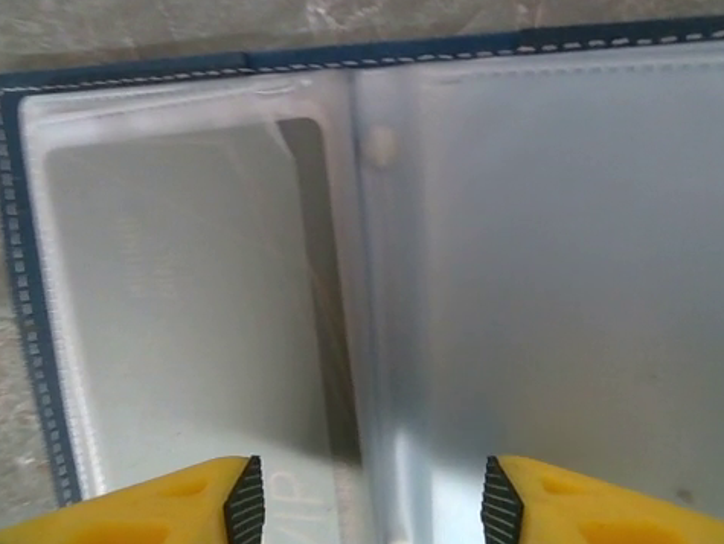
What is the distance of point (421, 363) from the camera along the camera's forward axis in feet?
0.337

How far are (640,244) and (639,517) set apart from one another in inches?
1.52

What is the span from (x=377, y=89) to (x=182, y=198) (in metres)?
0.041

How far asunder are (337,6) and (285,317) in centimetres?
5.3

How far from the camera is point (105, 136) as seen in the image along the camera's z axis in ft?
0.358

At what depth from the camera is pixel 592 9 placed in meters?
0.084

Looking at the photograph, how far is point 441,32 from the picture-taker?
0.091 meters

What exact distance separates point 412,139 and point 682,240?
43mm

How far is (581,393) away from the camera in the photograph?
96 millimetres

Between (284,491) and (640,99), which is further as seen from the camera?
(284,491)

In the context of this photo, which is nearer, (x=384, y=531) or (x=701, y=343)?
(x=701, y=343)

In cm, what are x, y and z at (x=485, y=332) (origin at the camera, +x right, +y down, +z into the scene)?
(2.0, 1.0, 9.8)

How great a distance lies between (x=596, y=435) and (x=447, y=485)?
0.028 m

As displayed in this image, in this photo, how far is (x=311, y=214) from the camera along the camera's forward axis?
10.1 centimetres

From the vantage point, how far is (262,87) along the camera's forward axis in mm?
99

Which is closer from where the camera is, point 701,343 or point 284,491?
point 701,343

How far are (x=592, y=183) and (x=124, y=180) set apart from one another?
0.269ft

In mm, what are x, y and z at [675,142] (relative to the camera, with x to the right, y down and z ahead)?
(45, -18, 83)

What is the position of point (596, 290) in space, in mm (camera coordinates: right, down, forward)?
(36, 3, 91)

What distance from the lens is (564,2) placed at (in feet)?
0.277

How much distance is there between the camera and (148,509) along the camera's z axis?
0.072 metres
